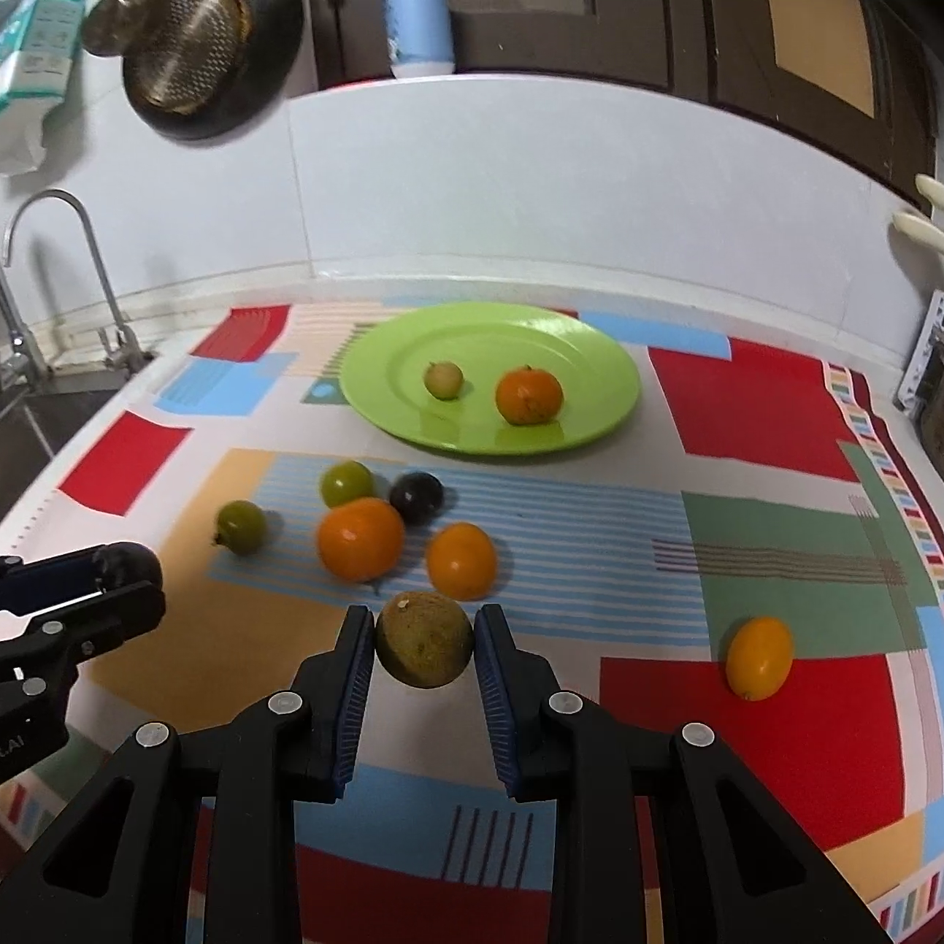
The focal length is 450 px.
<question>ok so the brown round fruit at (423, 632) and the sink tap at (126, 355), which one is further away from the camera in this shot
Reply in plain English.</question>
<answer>Of the brown round fruit at (423, 632) and the sink tap at (126, 355), the one farther from the camera is the sink tap.</answer>
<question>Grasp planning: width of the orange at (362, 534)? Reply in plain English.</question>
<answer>The breadth of the orange at (362, 534) is about 0.039 m.</answer>
